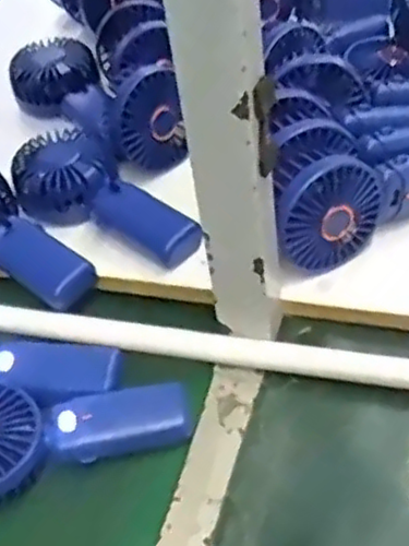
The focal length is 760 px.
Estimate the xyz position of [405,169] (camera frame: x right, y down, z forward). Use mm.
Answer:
(151, -78, 571)

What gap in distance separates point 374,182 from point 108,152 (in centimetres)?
23.7

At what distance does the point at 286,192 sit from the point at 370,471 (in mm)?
197

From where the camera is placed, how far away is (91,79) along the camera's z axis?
75.8 cm

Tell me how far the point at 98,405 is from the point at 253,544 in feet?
0.47

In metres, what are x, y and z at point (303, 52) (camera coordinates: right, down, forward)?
(0.082, -0.180, 0.632)

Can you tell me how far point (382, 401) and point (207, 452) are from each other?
12.4 centimetres

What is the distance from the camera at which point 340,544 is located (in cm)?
44.5

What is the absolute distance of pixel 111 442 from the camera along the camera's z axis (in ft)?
1.64

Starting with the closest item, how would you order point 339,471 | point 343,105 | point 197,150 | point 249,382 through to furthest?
point 197,150, point 339,471, point 249,382, point 343,105

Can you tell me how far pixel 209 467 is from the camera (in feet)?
1.63

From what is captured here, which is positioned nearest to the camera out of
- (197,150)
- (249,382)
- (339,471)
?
(197,150)

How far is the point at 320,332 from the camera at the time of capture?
0.56 metres

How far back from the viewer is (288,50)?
0.64 metres

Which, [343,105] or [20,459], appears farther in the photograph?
[343,105]

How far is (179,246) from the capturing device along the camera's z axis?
0.58 m

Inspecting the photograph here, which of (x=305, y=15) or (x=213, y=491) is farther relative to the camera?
(x=305, y=15)

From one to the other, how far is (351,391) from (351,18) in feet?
1.47

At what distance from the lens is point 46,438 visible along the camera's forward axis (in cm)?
50.7

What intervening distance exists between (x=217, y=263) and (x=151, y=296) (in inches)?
4.62

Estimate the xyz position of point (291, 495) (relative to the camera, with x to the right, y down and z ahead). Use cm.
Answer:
(5.5, 14.1, 47.1)

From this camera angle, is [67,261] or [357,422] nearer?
[357,422]

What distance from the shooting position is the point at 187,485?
49.0cm
